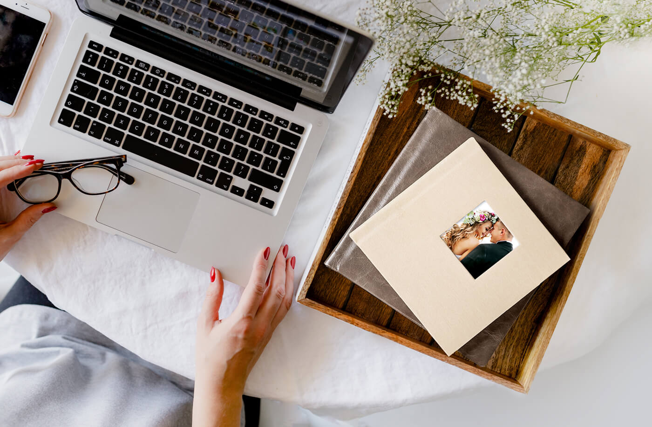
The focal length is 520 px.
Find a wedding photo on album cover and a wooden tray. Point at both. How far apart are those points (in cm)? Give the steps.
Wedding photo on album cover: at (480, 239), depth ≈ 56.9 cm
Wooden tray: at (529, 147), depth ≈ 60.0 cm
Gap in the image plane ≈ 12.4 cm
Depth gap = 60.0 − 56.9 = 3.1 cm
Straight-line distance = √(gap in the image plane² + depth gap²) = √(12.4² + 3.1²) = 12.8 cm
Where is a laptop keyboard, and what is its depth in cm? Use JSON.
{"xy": [180, 125], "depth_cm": 61.9}
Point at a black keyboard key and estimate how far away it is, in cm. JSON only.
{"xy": [160, 155], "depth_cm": 62.3}
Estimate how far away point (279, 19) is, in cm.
55.4
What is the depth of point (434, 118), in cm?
57.6
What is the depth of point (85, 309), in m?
0.675
